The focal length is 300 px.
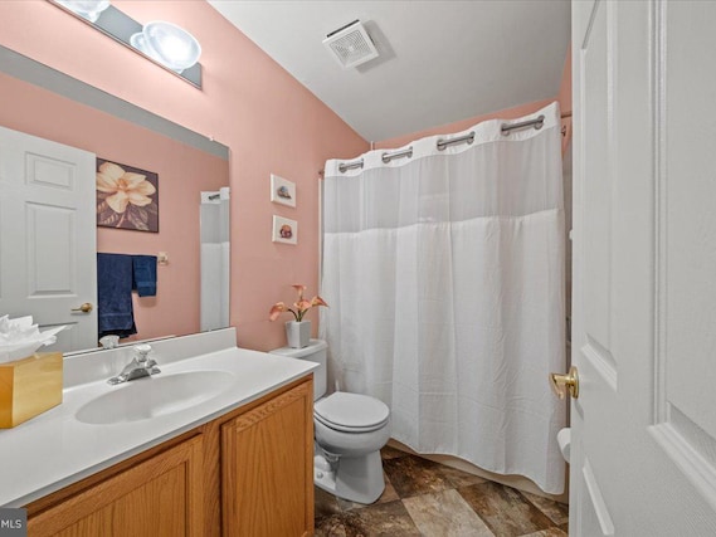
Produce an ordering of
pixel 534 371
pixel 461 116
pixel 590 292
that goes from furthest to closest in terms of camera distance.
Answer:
pixel 461 116 > pixel 534 371 > pixel 590 292

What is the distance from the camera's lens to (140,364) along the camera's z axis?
3.33 feet

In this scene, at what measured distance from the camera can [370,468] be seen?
154cm

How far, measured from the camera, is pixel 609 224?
492 mm

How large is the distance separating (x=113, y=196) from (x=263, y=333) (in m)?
0.96

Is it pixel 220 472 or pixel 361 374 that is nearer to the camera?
pixel 220 472

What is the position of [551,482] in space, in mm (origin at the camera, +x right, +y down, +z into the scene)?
(931, 1036, 1492)

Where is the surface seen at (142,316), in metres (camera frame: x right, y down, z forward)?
(-0.85, 0.19, 1.12)

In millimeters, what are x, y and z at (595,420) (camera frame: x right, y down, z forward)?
(408, 263, 537)

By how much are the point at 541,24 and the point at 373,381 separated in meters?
2.17

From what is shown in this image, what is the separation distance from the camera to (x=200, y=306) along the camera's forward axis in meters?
1.33

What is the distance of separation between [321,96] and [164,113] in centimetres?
119

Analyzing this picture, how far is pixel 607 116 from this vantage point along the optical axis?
1.64ft

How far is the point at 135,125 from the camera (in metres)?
1.11

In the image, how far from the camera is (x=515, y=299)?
5.31 ft

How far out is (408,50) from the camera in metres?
1.69

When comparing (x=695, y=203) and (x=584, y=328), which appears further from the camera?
(x=584, y=328)

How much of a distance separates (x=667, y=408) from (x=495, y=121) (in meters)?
1.66

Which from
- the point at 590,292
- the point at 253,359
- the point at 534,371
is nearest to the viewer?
the point at 590,292

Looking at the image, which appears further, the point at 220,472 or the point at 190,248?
the point at 190,248

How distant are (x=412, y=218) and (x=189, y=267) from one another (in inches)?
49.7

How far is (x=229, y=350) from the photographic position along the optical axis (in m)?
1.40

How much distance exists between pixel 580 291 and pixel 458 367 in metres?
1.19
